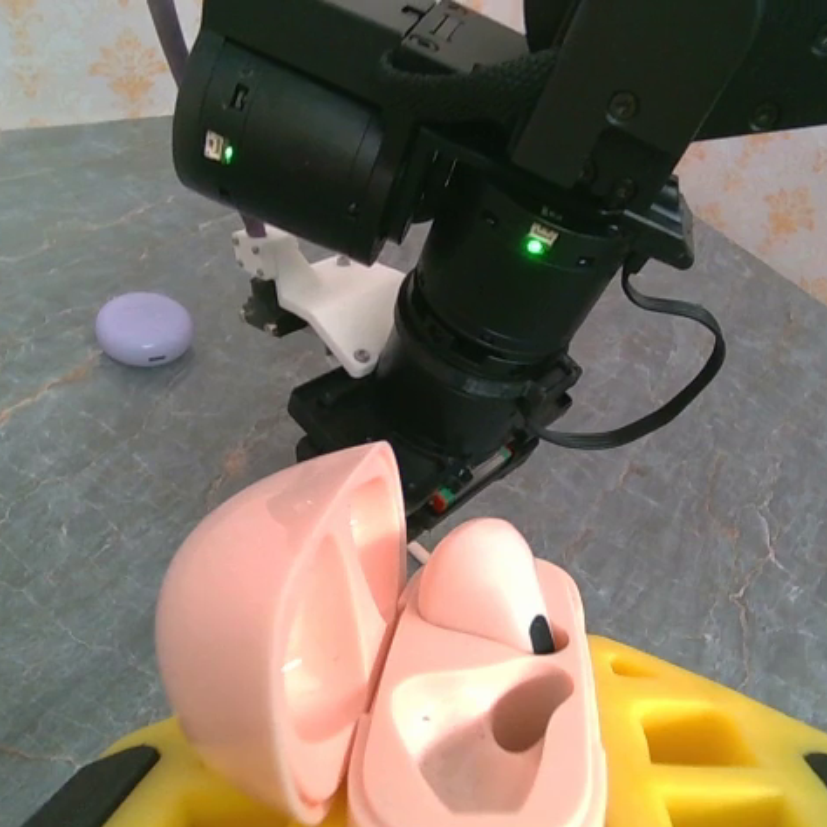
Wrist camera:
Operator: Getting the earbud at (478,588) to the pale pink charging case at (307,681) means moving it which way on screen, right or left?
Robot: Left
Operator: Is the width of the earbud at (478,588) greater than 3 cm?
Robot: Nope
